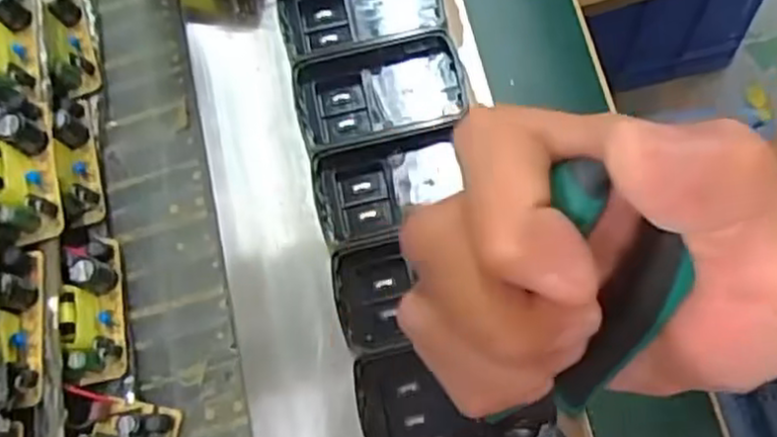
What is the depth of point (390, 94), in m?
0.29
